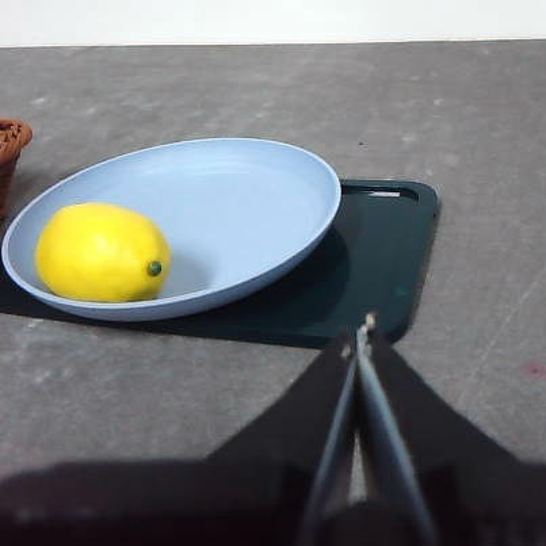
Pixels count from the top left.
Please work out how wide the lemon is. I need it in mm. Roughly is fine. Leave out the unit. 66
Tell me the distance between the camera and the lemon. I need it in mm. Roughly is fine. Leave out the unit. 301
Estimate depth: the plate. I need it in mm. Roughly is fine. Leave out the unit. 423
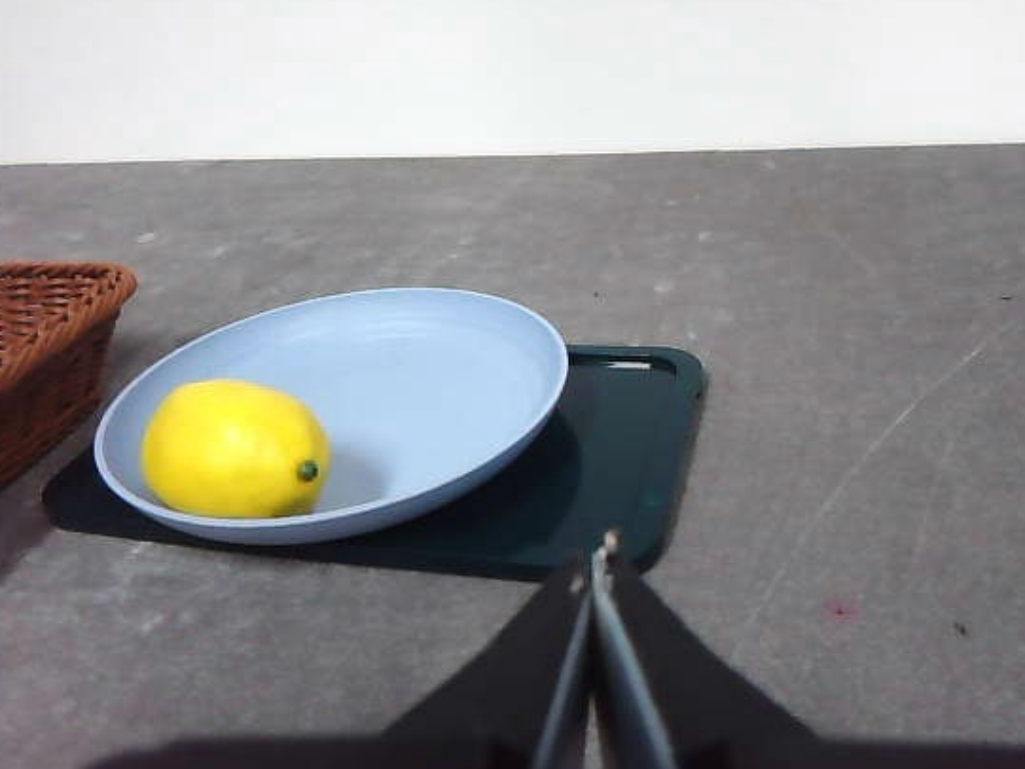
Tell me the distance between the camera and the lemon. I need it in mm. Roughly is fine. Leave out the unit. 301
Estimate depth: the plate. I need it in mm. Roughly is fine. Leave out the unit. 412
